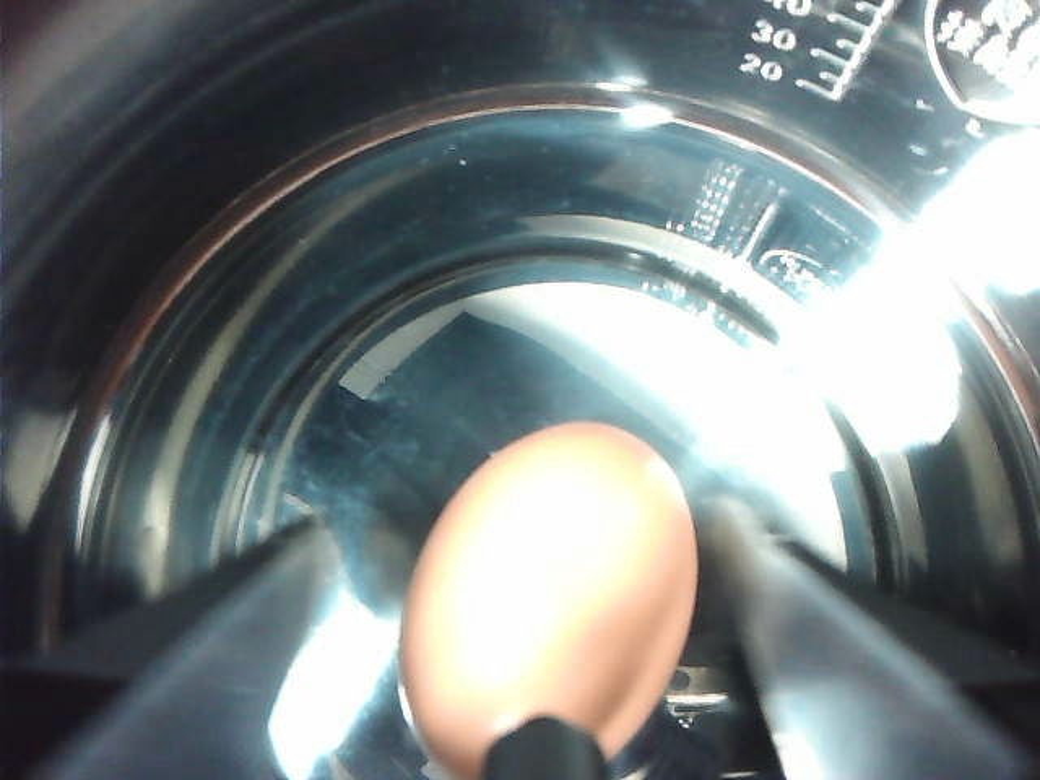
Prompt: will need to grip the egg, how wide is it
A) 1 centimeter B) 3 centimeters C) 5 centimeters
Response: C

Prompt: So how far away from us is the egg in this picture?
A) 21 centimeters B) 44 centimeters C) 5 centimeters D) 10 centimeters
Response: D

